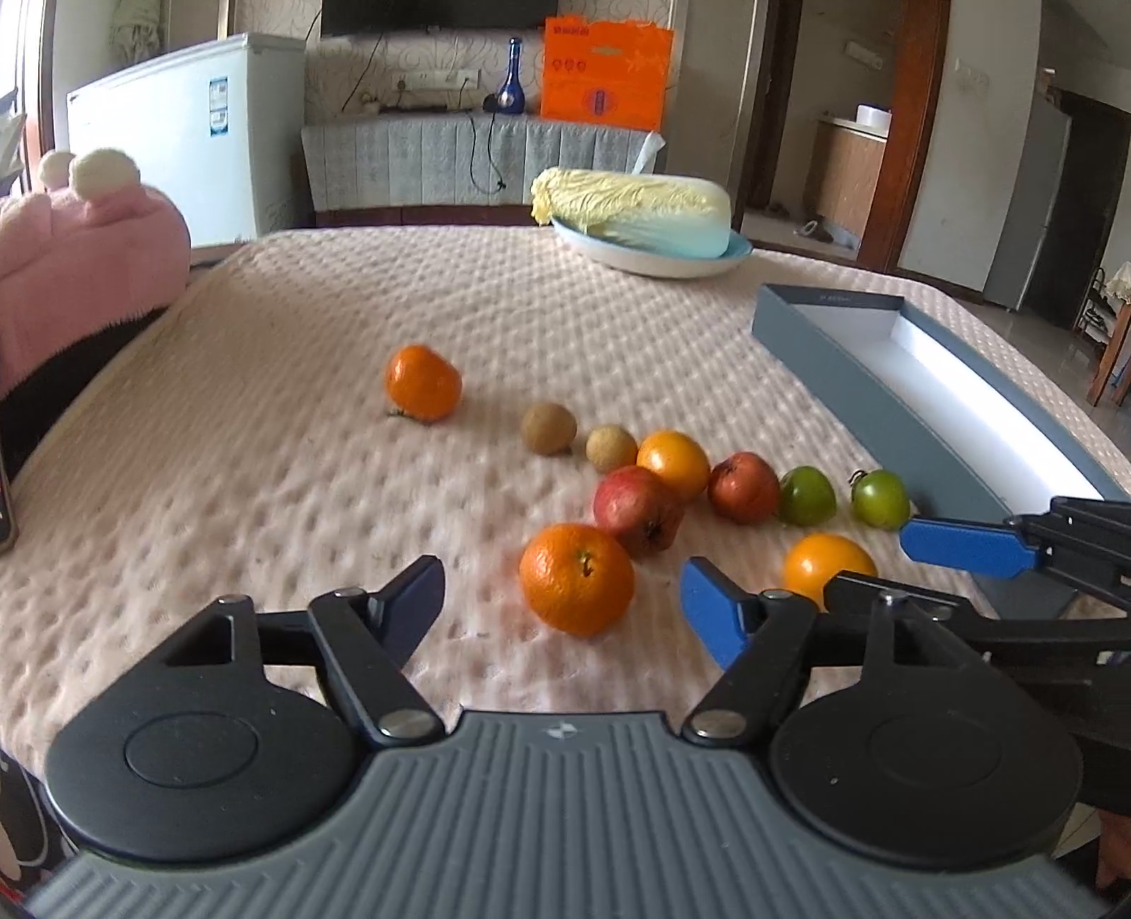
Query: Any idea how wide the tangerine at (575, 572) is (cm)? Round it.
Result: Around 4 centimeters, I'd say.
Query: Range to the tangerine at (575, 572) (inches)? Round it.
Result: Roughly 6 inches.
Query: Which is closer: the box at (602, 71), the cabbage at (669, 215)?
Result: The cabbage, by the look of it.
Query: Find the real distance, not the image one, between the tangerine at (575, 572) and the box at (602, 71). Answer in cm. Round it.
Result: ~174 centimeters
